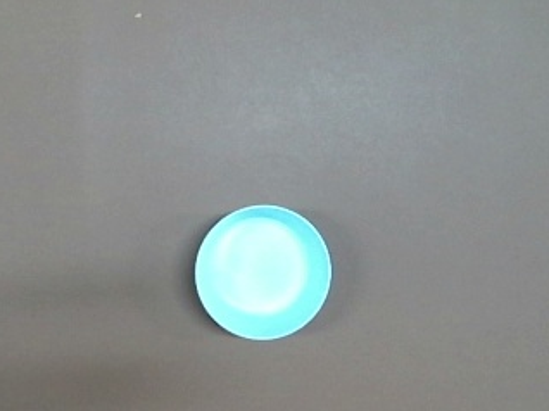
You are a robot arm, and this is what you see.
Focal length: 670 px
[INFO] object width the blue bowl (cm): 12
